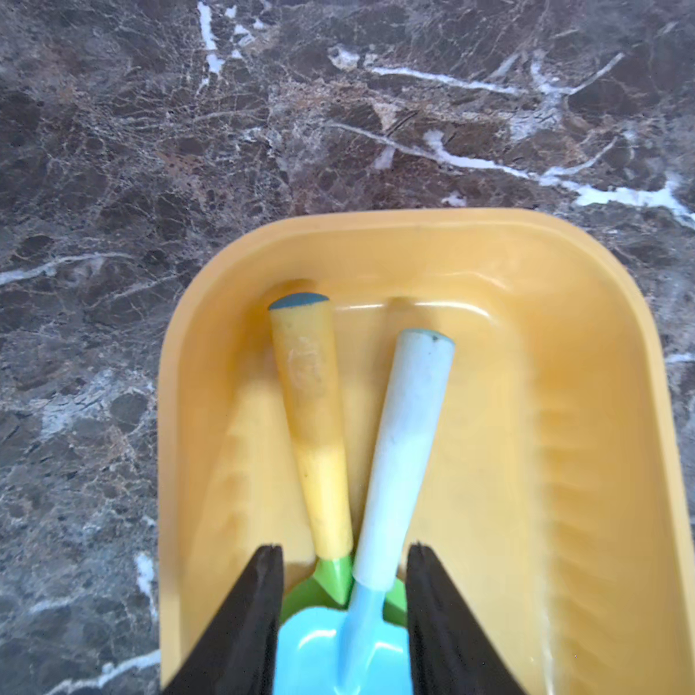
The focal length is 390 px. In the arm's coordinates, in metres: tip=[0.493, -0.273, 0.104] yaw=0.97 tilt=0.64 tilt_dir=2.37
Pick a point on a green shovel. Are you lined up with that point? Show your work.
Green shovel: at (311, 409)
Where the gripper would land if it went straight down: (324, 504)
Offset right in the image ≈ -0.006 m
Offset up in the image ≈ 0.036 m
Image right, in the arm's axes = (cos(yaw), sin(yaw)) = (cos(0.97), sin(0.97)) = (0.565, 0.825)
Image up, in the arm's axes = (-sin(yaw), cos(yaw)) = (-0.825, 0.565)
Move = offset right · image right + offset up · image up = -0.006 · (0.565, 0.825) + 0.036 · (-0.825, 0.565) = (-0.033, 0.015) m
New position = tip + move = (0.493, -0.273) + (-0.033, 0.015) = (0.460, -0.258) m
Distance to move = √((-0.033)² + 0.015²) = 0.036 m
Lined up (within 0.02 m)? 0.036 ≥ 0.02, so no
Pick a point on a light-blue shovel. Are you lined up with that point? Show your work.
Light-blue shovel: at (404, 432)
Where the gripper would land if it went straight down: (324, 504)
Offset right in the image ≈ 0.032 m
Offset up in the image ≈ 0.026 m
Image right, in the arm's axes = (cos(yaw), sin(yaw)) = (cos(0.97), sin(0.97)) = (0.565, 0.825)
Image up, in the arm's axes = (-sin(yaw), cos(yaw)) = (-0.825, 0.565)
Move = offset right · image right + offset up · image up = 0.032 · (0.565, 0.825) + 0.026 · (-0.825, 0.565) = (-0.003, 0.041) m
New position = tip + move = (0.493, -0.273) + (-0.003, 0.041) = (0.490, -0.232) m
Distance to move = √((-0.003)² + 0.041²) = 0.041 m
Lined up (within 0.02 m)? 0.041 ≥ 0.02, so no
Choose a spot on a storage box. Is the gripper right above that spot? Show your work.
Storage box: at (401, 224)
Where the gripper would land if it went straight down: (324, 504)
Offset right in the image ≈ 0.022 m
Offset up in the image ≈ 0.093 m
Image right, in the arm's axes = (cos(yaw), sin(yaw)) = (cos(0.97), sin(0.97)) = (0.565, 0.825)
Image up, in the arm's axes = (-sin(yaw), cos(yaw)) = (-0.825, 0.565)
Move = offset right · image right + offset up · image up = 0.022 · (0.565, 0.825) + 0.093 · (-0.825, 0.565) = (-0.064, 0.071) m
New position = tip + move = (0.493, -0.273) + (-0.064, 0.071) = (0.429, -0.202) m
Distance to move = √((-0.064)² + 0.071²) = 0.096 m
Lined up (within 0.02 m)? 0.096 ≥ 0.02, so no
